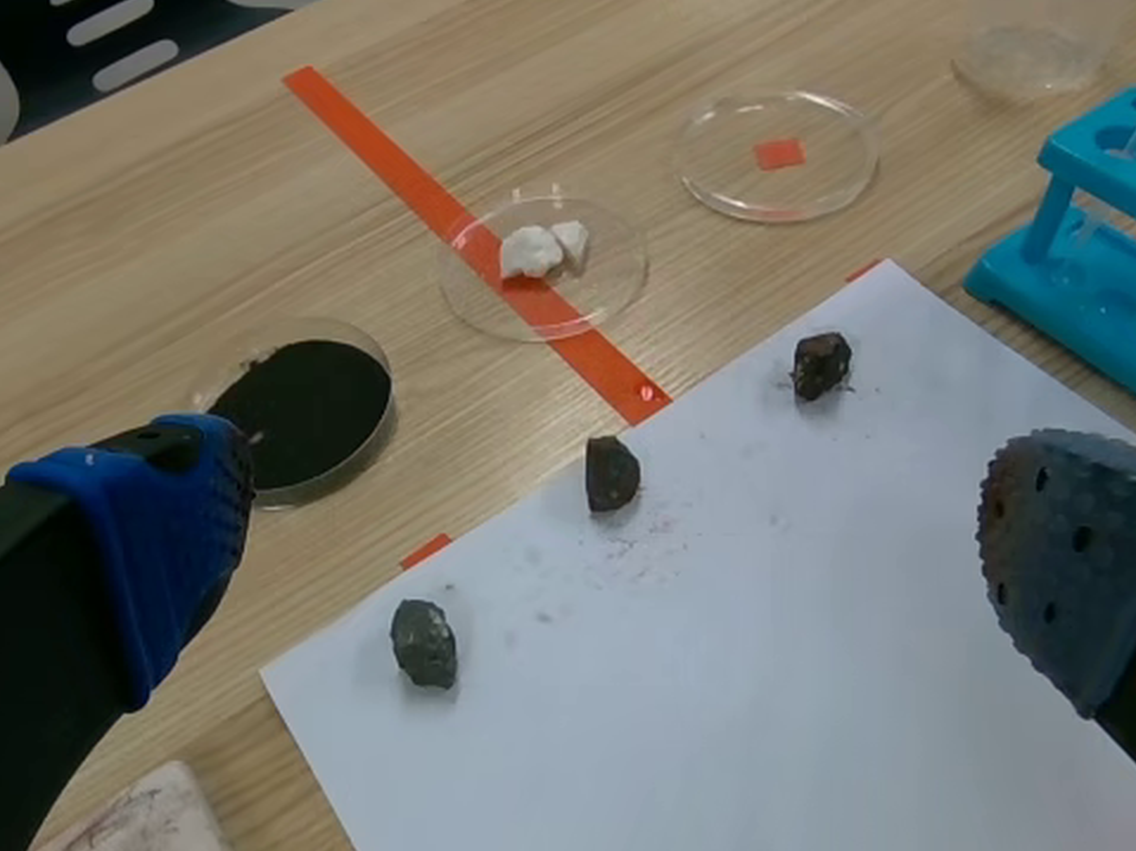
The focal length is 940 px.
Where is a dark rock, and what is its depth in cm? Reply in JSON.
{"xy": [420, 629], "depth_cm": 29.7}
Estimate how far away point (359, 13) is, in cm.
56.4
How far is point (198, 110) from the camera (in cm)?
52.3
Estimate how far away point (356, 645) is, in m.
0.32
